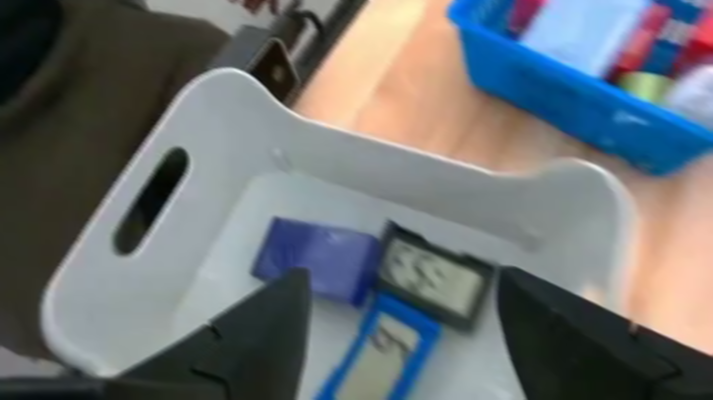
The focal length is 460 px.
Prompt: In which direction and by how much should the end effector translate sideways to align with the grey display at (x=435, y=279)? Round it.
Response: 3 cm to the right

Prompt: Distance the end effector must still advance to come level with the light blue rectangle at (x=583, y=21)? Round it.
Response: 15 cm

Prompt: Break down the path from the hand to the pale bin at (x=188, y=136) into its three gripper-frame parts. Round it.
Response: 9 cm to the left, then 1 cm up, then 12 cm forward

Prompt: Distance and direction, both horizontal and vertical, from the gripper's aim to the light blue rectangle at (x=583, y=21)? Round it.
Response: 10 cm to the right, then 6 cm up

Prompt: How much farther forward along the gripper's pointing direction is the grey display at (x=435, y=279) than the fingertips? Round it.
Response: 10 cm

